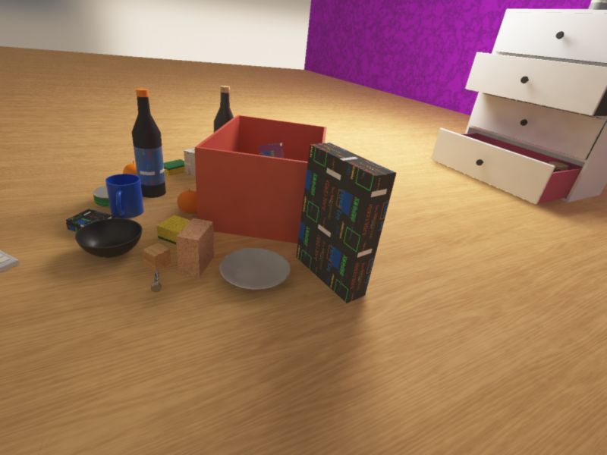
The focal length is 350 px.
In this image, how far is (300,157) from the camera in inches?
47.14

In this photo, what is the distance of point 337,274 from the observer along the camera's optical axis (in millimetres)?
725

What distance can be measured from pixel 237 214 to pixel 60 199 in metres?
0.52

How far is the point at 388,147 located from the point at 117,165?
1306 millimetres

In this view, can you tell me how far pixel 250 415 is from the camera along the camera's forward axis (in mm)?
488

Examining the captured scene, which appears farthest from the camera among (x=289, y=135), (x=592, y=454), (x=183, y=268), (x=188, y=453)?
(x=289, y=135)

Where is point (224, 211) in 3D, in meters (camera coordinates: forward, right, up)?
(0.877, -0.201, 0.041)

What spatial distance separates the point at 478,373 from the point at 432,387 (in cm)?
9.9

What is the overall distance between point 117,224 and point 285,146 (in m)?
0.59

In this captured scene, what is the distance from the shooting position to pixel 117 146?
4.585 ft

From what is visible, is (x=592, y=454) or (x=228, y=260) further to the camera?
(x=228, y=260)

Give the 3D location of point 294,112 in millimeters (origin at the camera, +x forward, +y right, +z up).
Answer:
(2420, -61, 804)

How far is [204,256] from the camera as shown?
2.444 feet

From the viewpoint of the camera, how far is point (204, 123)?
6.126ft

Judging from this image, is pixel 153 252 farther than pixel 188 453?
Yes

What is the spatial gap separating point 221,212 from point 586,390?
0.81 m

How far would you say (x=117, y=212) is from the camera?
0.91 metres

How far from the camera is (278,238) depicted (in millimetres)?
902

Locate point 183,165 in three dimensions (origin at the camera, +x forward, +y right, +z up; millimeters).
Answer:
(1226, -426, 219)

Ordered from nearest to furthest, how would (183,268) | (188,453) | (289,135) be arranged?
(188,453), (183,268), (289,135)

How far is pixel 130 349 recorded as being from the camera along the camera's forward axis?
0.56 m

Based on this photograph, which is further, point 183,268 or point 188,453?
point 183,268

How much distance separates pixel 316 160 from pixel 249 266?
0.929 feet
